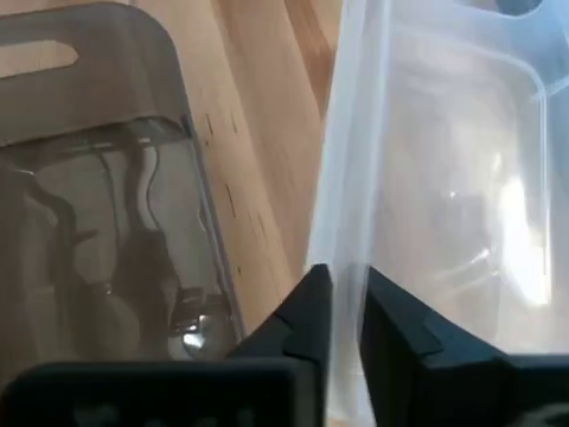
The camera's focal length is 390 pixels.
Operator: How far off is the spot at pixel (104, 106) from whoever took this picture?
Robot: Somewhere near 22.3 cm.
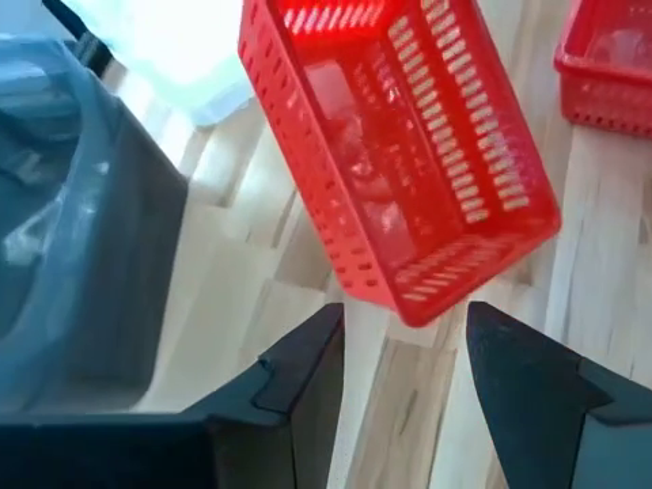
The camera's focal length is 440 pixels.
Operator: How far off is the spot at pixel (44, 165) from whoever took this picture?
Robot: Somewhere near 35.1 cm.
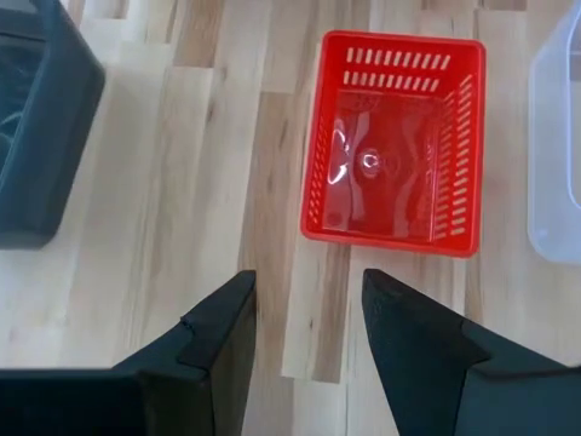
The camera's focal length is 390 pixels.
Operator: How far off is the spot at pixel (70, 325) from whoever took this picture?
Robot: Somewhere near 31.1 cm.
